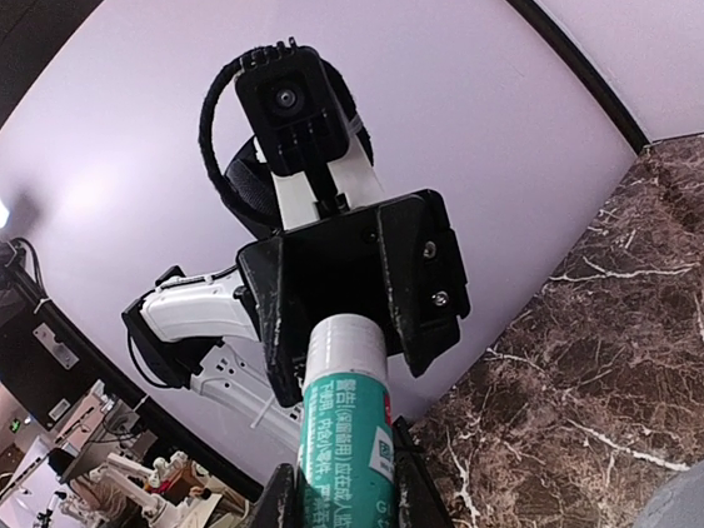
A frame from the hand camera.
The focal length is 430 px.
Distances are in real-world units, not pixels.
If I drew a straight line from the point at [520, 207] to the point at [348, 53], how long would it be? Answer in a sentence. The Euclidean distance from the point at [520, 207] to the point at [348, 53] measures 398mm.
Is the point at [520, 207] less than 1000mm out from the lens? Yes.
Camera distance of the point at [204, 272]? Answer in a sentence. The point at [204, 272] sits 669mm from the camera.
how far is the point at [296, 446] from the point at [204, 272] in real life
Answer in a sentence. A straight line from the point at [204, 272] to the point at [296, 446] would be 335mm long.
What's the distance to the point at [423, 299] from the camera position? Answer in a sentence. From where the picture was taken, the point at [423, 299] is about 174mm away.
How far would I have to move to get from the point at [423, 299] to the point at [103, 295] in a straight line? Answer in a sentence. The direct distance between the point at [423, 299] and the point at [103, 295] works out to 663mm.
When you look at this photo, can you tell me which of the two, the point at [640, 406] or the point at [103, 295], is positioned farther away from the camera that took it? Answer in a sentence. Depth comparison of the point at [640, 406] and the point at [103, 295]: the farther is the point at [103, 295].
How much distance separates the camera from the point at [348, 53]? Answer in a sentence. Along the camera's viewing axis, the point at [348, 53] is 659mm out.
